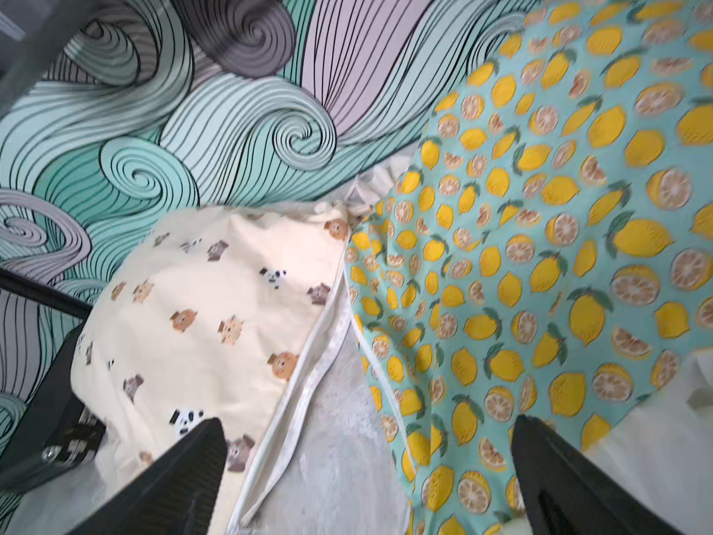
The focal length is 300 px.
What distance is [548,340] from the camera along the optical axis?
0.613ft

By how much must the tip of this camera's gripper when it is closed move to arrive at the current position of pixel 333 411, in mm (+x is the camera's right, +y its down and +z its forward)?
(-24, 84, 206)

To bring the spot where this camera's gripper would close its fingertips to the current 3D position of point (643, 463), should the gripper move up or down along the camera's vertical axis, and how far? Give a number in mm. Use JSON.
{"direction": "down", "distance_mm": 44}

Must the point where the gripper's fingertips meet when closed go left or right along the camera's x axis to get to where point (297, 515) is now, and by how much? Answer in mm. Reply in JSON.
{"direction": "left", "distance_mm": 54}

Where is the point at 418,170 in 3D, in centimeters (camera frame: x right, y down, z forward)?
(6.4, -9.3, 31.0)

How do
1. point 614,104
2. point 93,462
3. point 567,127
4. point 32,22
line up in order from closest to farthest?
point 614,104
point 567,127
point 32,22
point 93,462

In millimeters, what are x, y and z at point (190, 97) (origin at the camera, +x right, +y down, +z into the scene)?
(-242, -231, 436)

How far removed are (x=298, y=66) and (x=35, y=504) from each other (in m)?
0.736

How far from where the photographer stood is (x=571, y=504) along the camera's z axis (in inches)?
2.82

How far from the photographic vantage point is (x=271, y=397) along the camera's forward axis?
0.311 meters

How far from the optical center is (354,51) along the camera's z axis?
1.344 feet

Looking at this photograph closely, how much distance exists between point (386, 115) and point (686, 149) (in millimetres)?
375

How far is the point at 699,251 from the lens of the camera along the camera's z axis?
15.8cm

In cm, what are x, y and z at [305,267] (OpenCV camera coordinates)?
(-6.3, 0.0, 36.7)

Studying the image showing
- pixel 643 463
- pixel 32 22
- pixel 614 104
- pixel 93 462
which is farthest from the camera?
pixel 93 462

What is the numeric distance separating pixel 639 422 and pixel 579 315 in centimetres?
5.8

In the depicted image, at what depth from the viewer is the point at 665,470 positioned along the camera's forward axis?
0.150 metres

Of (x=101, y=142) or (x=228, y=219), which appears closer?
(x=228, y=219)

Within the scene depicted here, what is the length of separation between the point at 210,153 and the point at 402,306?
0.415m

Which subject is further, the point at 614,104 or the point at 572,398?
the point at 614,104

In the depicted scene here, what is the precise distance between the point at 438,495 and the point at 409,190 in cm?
24.2

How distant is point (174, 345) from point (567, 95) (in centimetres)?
43.5

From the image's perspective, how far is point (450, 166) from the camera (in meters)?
0.294

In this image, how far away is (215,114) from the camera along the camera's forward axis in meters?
0.459

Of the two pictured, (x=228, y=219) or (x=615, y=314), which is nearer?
(x=615, y=314)

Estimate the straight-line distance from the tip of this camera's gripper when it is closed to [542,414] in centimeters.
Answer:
14.0

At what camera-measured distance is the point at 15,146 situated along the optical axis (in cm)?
45.8
